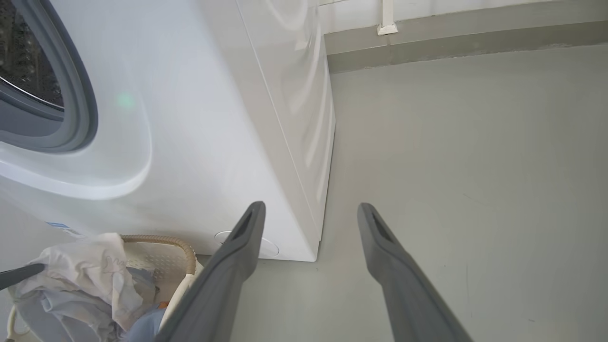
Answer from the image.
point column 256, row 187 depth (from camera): 0.247 meters.
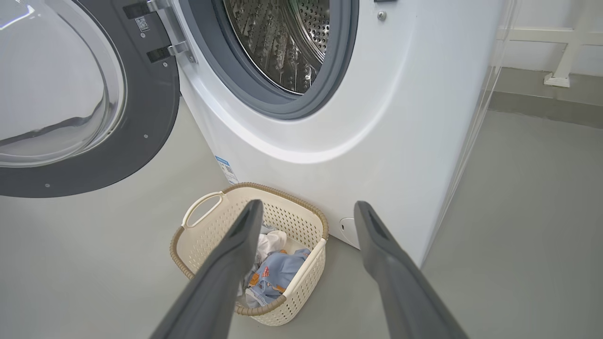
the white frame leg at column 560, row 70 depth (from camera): 0.682 meters.
